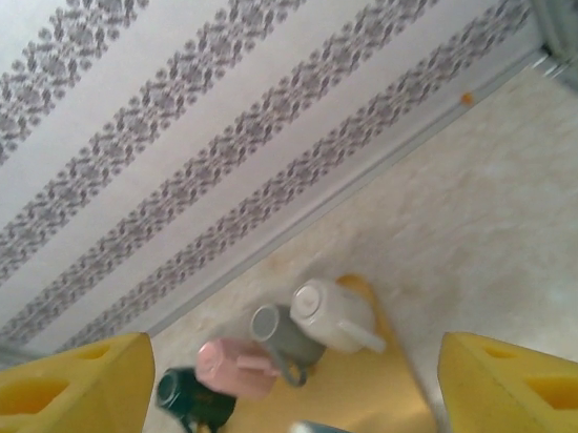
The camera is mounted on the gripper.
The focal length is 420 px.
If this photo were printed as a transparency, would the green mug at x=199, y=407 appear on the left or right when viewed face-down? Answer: right
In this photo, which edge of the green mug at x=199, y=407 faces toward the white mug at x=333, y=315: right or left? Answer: right
